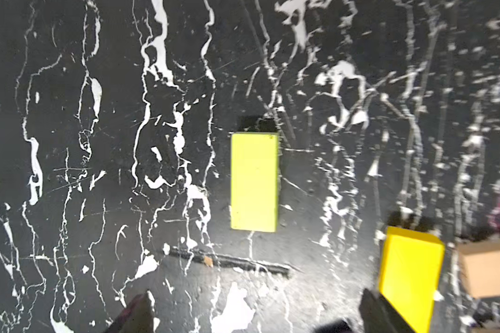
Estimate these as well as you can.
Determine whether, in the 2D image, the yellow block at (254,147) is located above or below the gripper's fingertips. above
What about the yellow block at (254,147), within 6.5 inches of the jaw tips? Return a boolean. true
